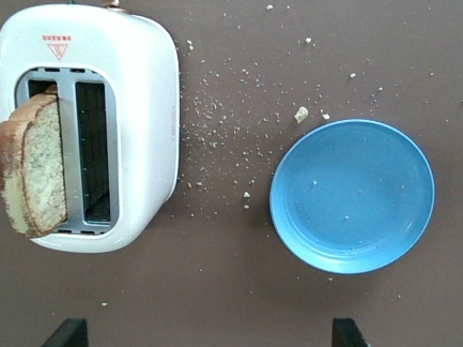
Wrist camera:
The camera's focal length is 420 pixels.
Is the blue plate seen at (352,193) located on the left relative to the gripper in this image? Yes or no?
no
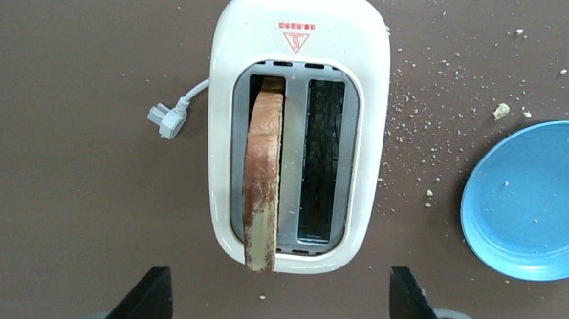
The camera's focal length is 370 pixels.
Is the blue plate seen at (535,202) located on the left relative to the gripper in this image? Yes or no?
no
